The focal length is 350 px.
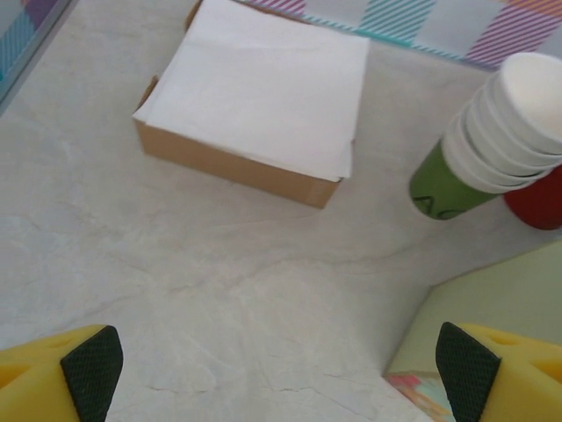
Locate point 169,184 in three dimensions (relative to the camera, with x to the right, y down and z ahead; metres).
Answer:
(-0.112, -0.029, 0.360)

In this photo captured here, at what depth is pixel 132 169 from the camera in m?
0.361

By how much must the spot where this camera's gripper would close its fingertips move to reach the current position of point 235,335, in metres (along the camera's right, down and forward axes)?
(-0.037, 0.075, 0.216)

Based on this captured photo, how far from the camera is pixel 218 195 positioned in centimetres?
36.3

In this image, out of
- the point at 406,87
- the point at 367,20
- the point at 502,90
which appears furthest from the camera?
the point at 367,20

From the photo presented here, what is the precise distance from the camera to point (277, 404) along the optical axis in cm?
29.1

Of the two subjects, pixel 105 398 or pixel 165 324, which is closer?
pixel 105 398

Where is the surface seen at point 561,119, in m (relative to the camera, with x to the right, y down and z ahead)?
(0.221, -0.072, 0.264)

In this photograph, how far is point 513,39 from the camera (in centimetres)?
50.1

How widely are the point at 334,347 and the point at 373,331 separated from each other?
4.3 cm

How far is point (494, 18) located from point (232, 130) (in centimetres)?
42.9

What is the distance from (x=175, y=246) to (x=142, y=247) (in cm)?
3.0

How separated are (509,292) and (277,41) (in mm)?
330

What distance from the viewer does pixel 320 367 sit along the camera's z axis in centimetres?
30.9

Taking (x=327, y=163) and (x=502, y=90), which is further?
(x=327, y=163)

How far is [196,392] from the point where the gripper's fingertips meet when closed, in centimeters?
23.5

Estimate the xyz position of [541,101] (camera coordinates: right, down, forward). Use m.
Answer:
(0.208, -0.087, 0.268)

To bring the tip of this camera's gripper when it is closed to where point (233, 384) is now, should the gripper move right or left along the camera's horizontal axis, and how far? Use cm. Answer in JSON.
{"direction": "left", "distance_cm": 3.7}

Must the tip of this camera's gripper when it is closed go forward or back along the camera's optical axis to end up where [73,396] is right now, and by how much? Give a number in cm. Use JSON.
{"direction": "back", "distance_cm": 2.0}

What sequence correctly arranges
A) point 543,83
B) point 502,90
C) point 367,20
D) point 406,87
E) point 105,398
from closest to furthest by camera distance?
point 105,398, point 502,90, point 543,83, point 406,87, point 367,20

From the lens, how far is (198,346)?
0.301 metres

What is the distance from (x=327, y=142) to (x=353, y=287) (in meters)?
0.145

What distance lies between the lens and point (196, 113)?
0.327m

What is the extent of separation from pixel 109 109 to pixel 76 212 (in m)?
0.128

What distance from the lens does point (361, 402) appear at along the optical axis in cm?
30.2

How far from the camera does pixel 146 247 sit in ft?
1.080

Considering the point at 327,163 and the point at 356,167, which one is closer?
the point at 327,163
